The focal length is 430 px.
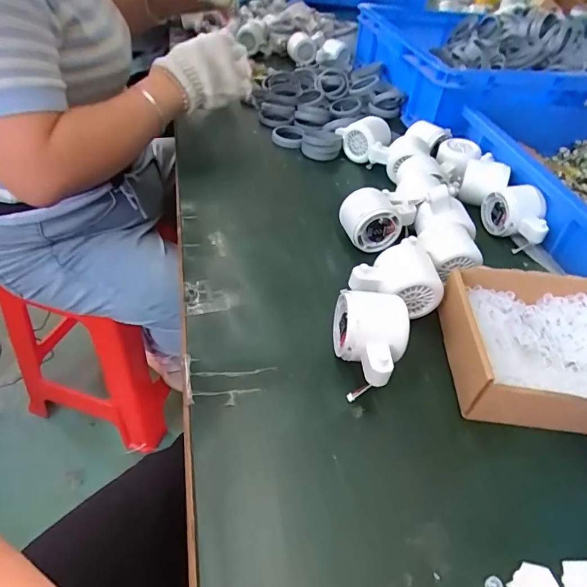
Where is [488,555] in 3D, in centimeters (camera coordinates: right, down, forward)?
(12.4, 16.8, 27.5)

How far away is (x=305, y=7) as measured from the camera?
1.092 meters

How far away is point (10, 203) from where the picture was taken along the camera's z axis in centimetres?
59.7

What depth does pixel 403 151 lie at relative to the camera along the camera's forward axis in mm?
592

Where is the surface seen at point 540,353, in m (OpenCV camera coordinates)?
(0.223, 0.055, 0.390)

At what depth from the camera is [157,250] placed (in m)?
0.709

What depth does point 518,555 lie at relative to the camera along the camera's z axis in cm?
27.7

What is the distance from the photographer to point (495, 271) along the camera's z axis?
16.03 inches

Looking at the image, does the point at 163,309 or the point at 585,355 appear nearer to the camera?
the point at 585,355

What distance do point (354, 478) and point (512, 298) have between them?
23.8 centimetres

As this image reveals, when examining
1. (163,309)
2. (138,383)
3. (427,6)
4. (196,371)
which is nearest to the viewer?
(196,371)

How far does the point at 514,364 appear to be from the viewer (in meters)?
0.365

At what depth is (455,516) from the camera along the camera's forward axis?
0.292 m

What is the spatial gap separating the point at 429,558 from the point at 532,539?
7.4 centimetres

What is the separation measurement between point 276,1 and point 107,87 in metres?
0.800

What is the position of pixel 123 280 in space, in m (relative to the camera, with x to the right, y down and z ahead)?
(-0.258, -0.020, 0.654)

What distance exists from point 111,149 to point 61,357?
0.820 meters

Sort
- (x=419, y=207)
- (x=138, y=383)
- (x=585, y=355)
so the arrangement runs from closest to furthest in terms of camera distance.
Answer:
(x=585, y=355), (x=419, y=207), (x=138, y=383)

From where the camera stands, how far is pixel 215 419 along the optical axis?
12.63 inches

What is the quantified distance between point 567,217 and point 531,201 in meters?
0.063

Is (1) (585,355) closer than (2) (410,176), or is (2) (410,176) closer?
(1) (585,355)

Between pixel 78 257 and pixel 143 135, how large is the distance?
0.700 feet

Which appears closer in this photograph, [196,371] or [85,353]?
[196,371]
